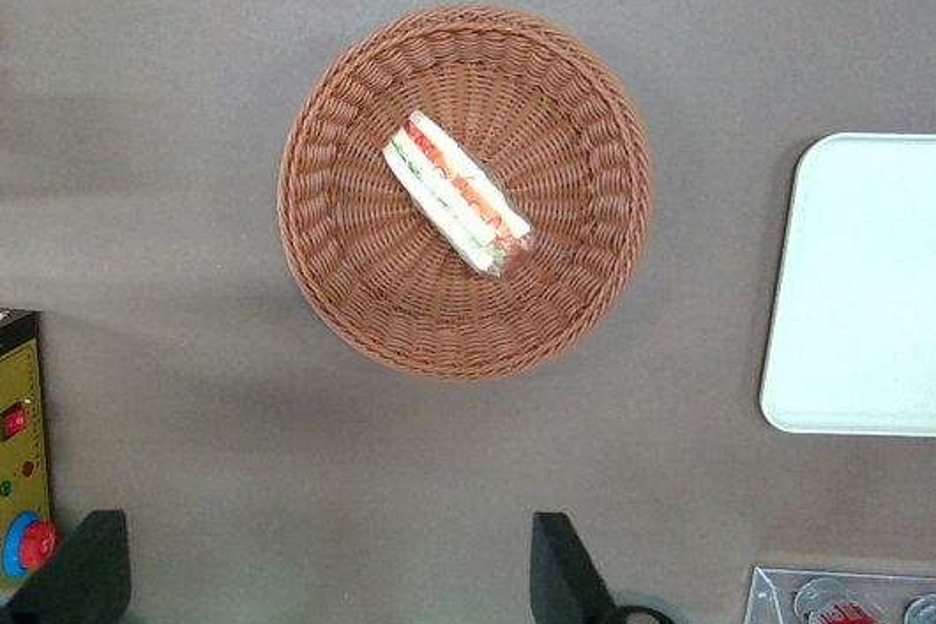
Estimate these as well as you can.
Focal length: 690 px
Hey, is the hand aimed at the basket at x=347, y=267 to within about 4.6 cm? yes
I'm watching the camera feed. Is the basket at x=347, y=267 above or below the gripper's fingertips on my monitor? above
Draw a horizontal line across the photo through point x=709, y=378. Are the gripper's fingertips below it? yes
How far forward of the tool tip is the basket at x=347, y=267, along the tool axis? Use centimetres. ~43.8 cm
